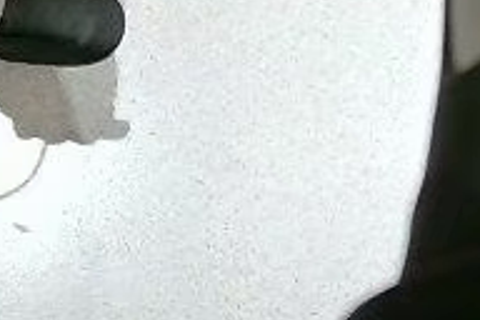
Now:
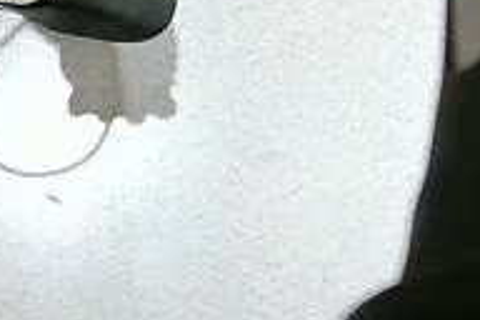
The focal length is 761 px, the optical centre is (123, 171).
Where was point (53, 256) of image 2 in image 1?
[26, 286]
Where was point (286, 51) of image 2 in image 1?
[236, 60]
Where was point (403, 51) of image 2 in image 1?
[348, 50]
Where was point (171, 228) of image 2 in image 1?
[141, 246]
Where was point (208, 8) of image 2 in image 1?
[156, 25]
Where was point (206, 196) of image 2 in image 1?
[172, 210]
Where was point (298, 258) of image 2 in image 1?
[269, 262]
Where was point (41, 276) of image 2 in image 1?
[16, 307]
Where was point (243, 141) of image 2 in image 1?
[204, 152]
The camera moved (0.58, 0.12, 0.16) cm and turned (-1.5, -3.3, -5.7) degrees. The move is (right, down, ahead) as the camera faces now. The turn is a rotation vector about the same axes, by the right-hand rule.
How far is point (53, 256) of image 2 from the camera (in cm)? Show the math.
Same point in image 1: (26, 286)
Lens distortion: small
Corrected for the turn = (26, 286) rotated by (1.5, 3.3, 5.7) degrees = (61, 257)
Disparity in x = 61 − 53 = 8 px, too small to triangulate
Estimated depth ≈ 57.3 cm
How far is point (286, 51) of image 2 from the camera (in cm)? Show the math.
Same point in image 1: (236, 60)
Lens distortion: small
Corrected for the turn = (236, 60) rotated by (1.5, 3.3, 5.7) degrees = (293, 52)
Disparity in x = 293 − 286 = 7 px, too small to triangulate
Estimated depth ≈ 54.4 cm
